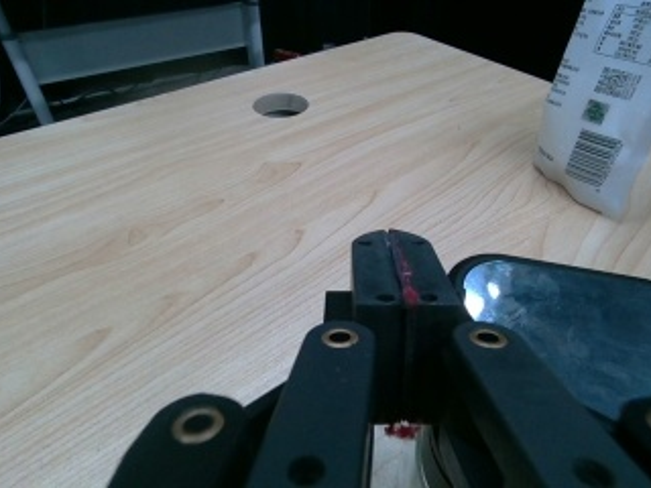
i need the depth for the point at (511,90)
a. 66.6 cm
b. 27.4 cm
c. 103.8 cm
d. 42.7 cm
d. 42.7 cm
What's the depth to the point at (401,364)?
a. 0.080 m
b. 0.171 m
a. 0.080 m
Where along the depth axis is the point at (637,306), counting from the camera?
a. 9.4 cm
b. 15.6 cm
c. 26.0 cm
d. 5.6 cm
a. 9.4 cm
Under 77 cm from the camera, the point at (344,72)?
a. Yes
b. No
a. Yes
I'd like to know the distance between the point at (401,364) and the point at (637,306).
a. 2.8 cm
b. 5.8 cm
b. 5.8 cm
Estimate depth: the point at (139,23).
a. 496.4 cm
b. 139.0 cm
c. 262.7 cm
b. 139.0 cm
